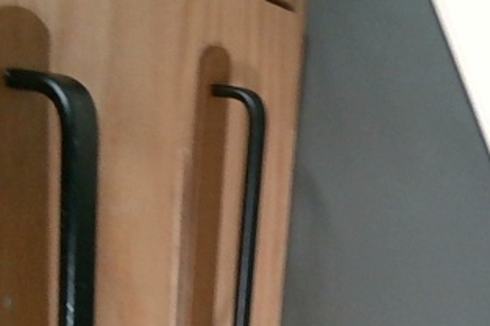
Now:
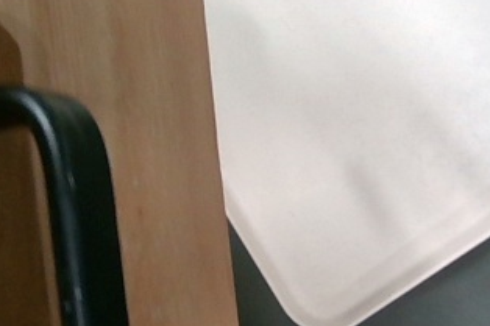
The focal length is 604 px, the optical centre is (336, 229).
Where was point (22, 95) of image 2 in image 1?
moved
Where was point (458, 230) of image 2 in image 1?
out of view
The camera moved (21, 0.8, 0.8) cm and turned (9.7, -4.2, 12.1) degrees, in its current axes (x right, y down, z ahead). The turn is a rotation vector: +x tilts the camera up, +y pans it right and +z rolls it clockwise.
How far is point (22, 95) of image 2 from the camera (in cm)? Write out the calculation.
In image 1: it moved, so can't triangulate
Estimated depth ≈ 12.6 cm
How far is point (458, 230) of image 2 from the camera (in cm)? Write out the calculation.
In image 1: out of view, so can't triangulate
Estimated depth ≈ 35.8 cm
